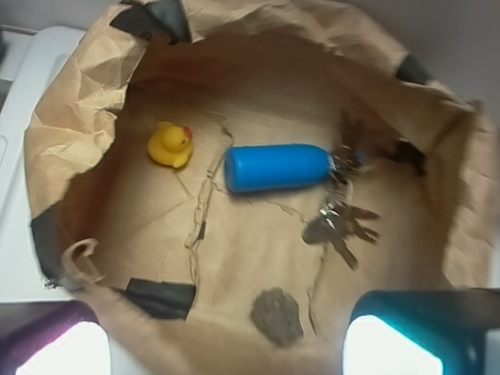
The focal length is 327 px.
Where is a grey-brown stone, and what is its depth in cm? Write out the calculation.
Position in the image: (277, 316)
Opposite edges: (257, 295), (300, 337)
Apparent span = sqrt((300 - 257)^2 + (337 - 295)^2) = 60 px
Actual span: about 4.4 cm
Depth = focal length * actual span / apparent span = 327 * 4.4 / 60 = 24.0 cm
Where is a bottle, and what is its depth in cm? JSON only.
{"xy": [279, 166], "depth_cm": 23.4}
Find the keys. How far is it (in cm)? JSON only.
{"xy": [340, 223], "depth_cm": 26.0}
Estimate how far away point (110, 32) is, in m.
0.148
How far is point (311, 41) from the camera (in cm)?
19.5
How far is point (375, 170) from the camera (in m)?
0.267
